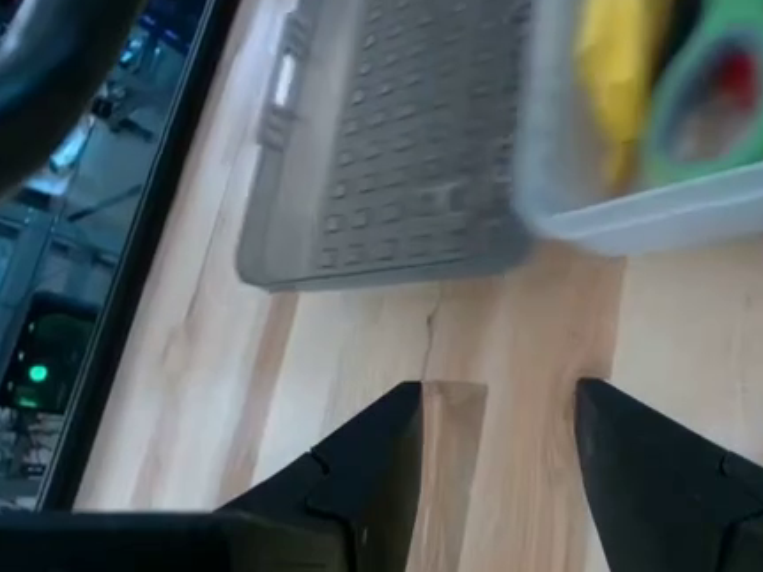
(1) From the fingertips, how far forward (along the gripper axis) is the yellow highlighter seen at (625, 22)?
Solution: 10.0 centimetres more.
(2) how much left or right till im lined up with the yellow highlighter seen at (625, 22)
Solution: 4.4 centimetres right to line up with the yellow highlighter seen at (625, 22).
